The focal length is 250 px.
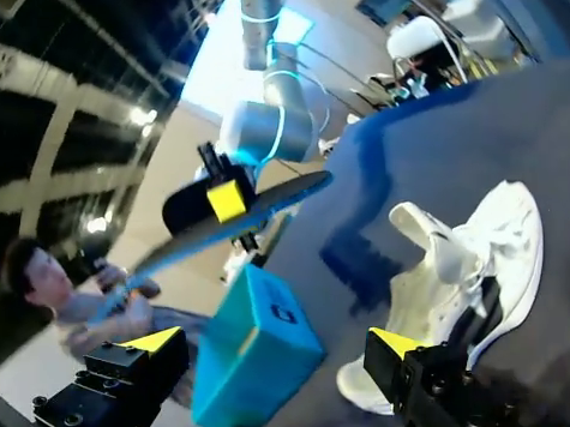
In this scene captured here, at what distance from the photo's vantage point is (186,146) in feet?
7.300

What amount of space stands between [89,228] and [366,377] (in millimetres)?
6403

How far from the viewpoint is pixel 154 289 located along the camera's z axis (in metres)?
0.898

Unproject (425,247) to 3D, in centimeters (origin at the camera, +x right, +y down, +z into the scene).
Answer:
(12.8, 2.9, 20.5)

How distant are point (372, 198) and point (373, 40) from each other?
2.314 meters

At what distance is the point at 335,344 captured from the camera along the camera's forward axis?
0.400 meters

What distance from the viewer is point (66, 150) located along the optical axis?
3.015 m

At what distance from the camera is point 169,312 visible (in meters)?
0.790

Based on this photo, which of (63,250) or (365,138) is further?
(63,250)

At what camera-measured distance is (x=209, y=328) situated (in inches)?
28.36

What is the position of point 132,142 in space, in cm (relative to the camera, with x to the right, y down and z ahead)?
(-333.6, -165.7, 474.5)

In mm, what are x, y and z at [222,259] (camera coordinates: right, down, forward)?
(-661, 484, 2602)

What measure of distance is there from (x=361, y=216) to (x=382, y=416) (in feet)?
1.394

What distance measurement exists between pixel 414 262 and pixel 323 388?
258 millimetres

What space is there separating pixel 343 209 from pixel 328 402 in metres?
0.483

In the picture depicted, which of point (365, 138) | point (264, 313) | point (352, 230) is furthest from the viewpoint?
point (365, 138)

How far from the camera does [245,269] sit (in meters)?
0.679

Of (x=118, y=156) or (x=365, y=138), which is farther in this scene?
(x=118, y=156)

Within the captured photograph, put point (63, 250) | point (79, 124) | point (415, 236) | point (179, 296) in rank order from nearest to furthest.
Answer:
point (415, 236) < point (179, 296) < point (79, 124) < point (63, 250)

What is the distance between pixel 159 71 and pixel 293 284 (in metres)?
5.325

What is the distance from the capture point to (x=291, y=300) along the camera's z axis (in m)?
0.596

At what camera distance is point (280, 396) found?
0.393 metres

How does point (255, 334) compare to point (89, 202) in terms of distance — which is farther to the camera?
point (89, 202)
